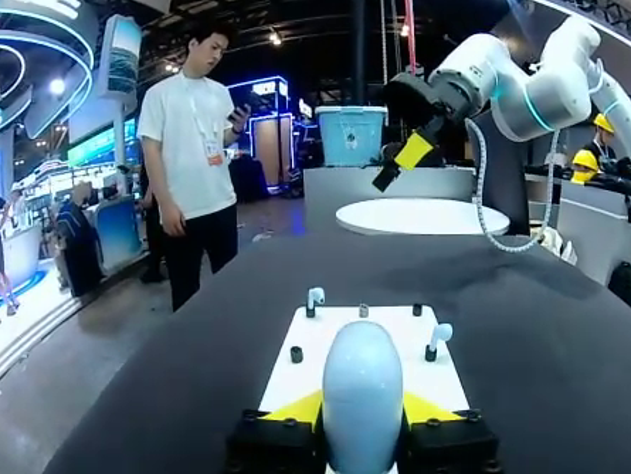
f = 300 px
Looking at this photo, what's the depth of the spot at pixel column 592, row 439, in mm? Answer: Approximately 100 mm.
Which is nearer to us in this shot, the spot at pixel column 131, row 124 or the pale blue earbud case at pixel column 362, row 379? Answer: The pale blue earbud case at pixel column 362, row 379.
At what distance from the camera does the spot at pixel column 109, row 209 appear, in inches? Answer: Approximately 97.6 in.
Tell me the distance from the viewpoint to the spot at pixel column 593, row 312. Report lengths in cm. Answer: Approximately 25.3 cm.
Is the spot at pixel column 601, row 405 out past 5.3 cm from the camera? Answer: Yes.
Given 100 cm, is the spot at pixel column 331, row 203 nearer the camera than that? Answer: No.
